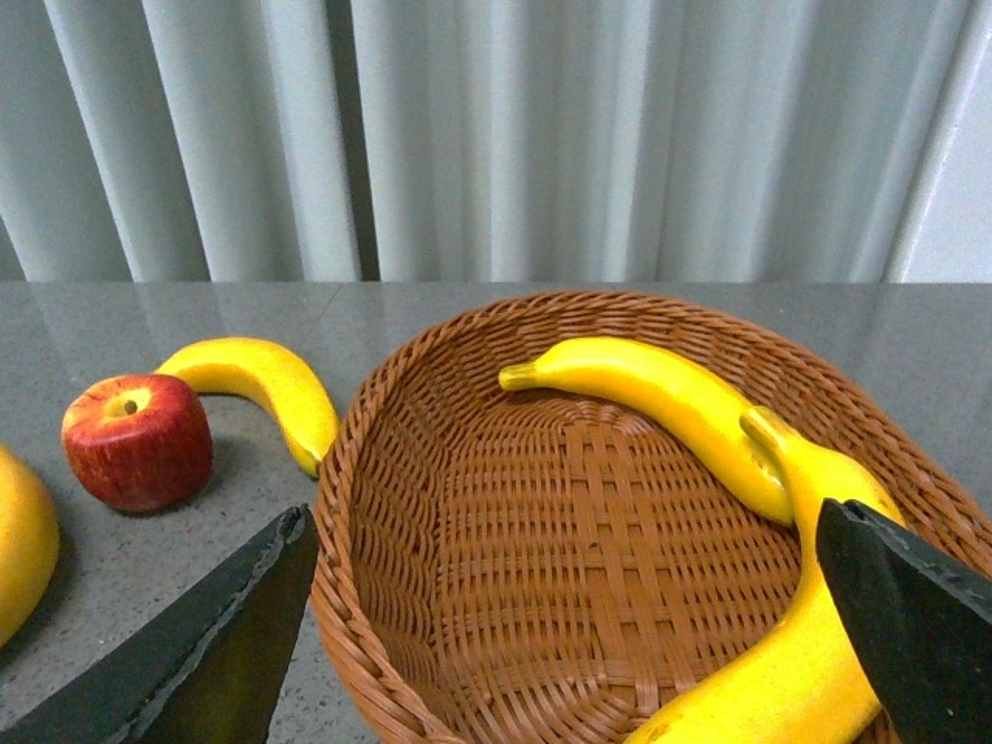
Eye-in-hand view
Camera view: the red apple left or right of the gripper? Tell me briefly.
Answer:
Easy: left.
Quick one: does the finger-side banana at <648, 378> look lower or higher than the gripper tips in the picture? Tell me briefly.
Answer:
The finger-side banana at <648, 378> is higher in the picture.
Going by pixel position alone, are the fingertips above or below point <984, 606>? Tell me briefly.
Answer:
The fingertips appear above point <984, 606> in the picture.
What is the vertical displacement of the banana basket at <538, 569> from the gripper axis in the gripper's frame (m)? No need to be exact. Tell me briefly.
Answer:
Roughly 0.15 metres down.
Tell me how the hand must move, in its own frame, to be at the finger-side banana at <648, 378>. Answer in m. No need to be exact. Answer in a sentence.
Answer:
Shift 0.08 metres to the right, 0.11 metres down and 0.24 metres forward.
